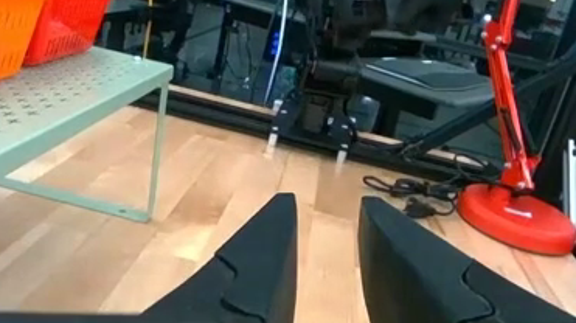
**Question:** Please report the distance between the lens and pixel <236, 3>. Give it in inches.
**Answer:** Around 58.9 inches.

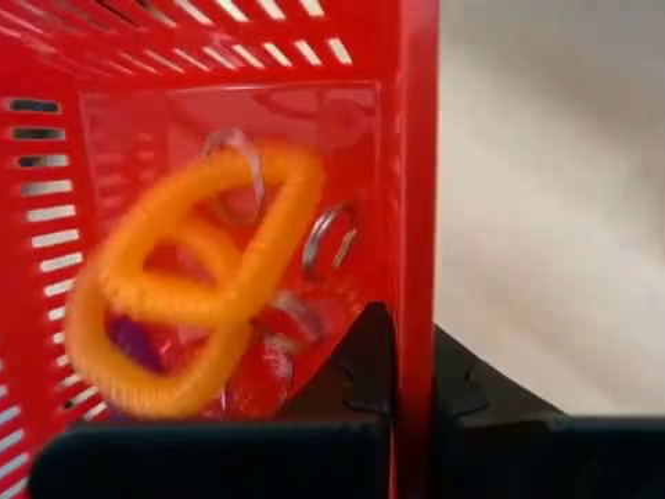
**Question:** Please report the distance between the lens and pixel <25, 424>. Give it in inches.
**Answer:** Around 7.8 inches.

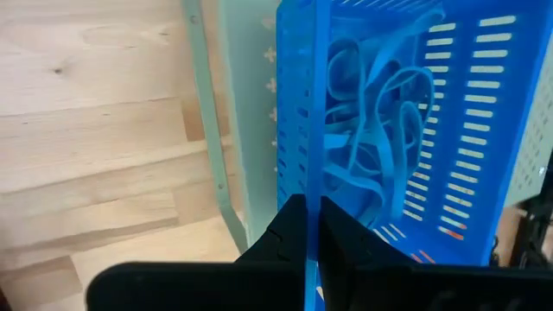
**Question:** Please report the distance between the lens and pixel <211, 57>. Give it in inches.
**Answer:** Around 11.6 inches.

